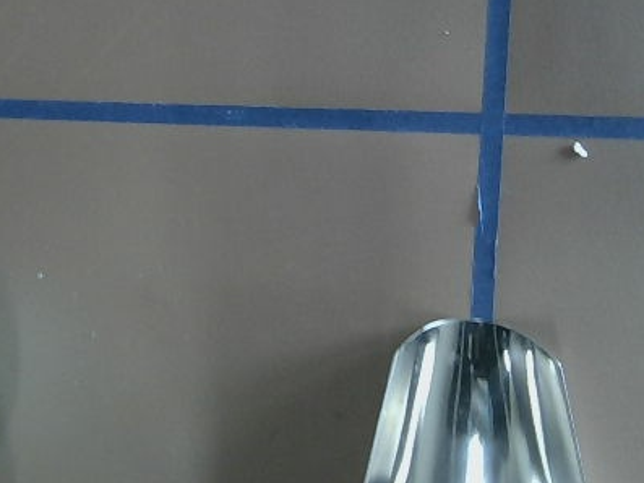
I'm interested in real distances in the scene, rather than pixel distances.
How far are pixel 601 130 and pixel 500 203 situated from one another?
55mm

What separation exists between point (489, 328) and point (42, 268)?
218 millimetres

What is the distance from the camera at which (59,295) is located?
375 millimetres

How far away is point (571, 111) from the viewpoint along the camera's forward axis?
0.33m

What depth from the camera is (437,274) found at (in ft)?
1.13

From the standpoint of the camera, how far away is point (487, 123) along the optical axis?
0.34 m

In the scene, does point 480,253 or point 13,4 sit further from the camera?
point 13,4

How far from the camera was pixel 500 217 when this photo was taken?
34.0 cm

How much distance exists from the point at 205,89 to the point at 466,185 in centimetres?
13.3

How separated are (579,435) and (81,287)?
0.800ft

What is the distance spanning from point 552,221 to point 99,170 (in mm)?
217

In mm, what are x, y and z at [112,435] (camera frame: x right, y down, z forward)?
(-102, 94, 372)

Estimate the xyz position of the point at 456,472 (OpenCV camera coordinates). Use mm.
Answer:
(57, 98, 324)

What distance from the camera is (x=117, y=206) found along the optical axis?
0.37 meters

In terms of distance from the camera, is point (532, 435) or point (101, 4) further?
point (101, 4)

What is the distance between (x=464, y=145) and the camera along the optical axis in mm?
341

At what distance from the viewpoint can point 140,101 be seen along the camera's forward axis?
0.36m

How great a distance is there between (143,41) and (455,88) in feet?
0.50

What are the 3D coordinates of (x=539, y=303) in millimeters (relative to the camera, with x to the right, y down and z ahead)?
(97, 28, 338)

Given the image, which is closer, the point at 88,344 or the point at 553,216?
the point at 553,216

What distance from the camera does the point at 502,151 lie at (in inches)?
13.33
